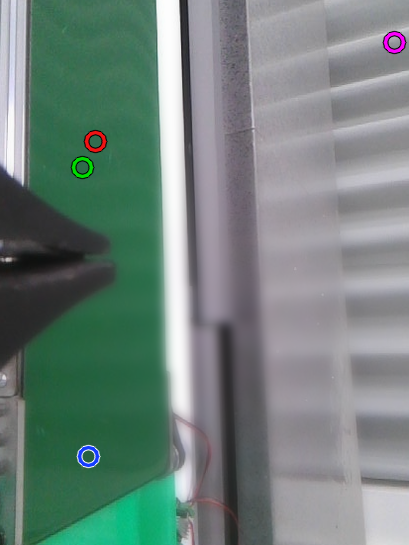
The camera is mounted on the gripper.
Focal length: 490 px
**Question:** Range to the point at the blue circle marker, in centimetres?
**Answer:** 29.8

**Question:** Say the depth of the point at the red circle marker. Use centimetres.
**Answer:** 33.1

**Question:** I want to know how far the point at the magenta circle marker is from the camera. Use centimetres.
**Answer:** 102.9

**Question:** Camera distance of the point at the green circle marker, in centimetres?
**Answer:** 31.5

